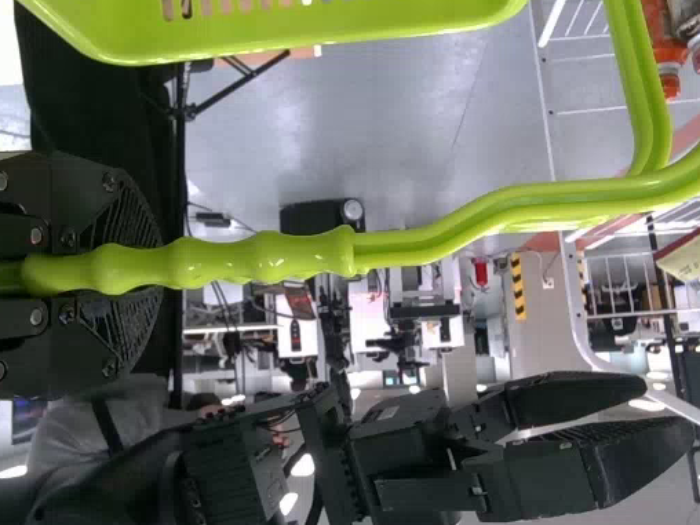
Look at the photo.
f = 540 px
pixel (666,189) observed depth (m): 0.162
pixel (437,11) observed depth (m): 0.333
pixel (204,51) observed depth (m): 0.343
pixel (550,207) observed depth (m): 0.166
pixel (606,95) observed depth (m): 2.167
